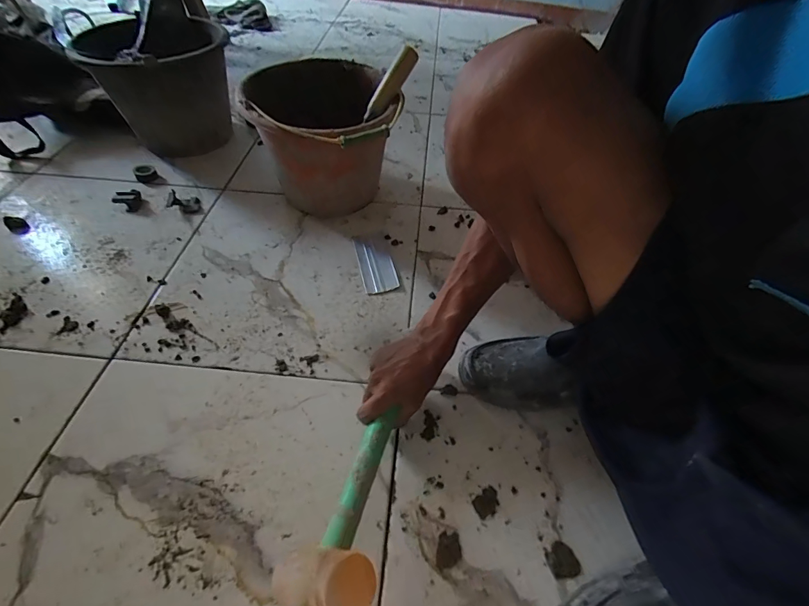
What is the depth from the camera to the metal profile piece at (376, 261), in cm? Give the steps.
Edge pixels: (369, 236), (384, 293)
Physical span parallel to the image plane ≈ 10.1 cm
Span in pixels = sqrt((384 - 369)^2 + (293 - 236)^2) = 59 px
Focal length ≈ 390 px
Distance = focal length * physical span / span in pixels = 390 * 10.1 / 59 = 66.8 cm
